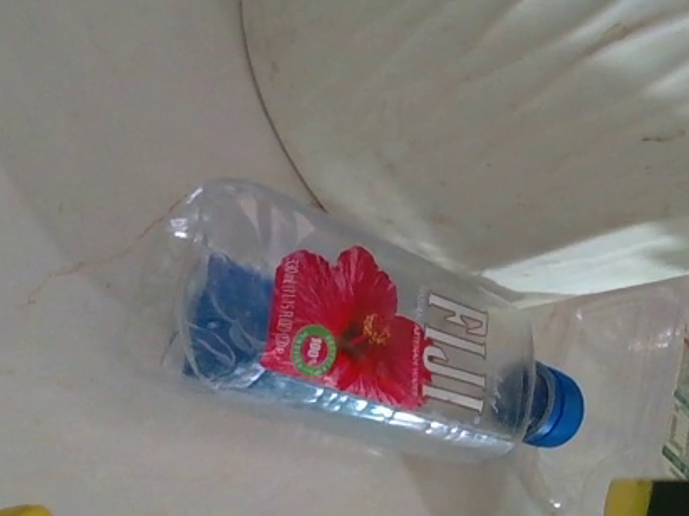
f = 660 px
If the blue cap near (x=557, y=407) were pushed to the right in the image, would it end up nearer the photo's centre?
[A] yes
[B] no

B

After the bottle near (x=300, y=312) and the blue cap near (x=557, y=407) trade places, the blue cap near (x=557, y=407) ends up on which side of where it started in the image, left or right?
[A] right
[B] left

B

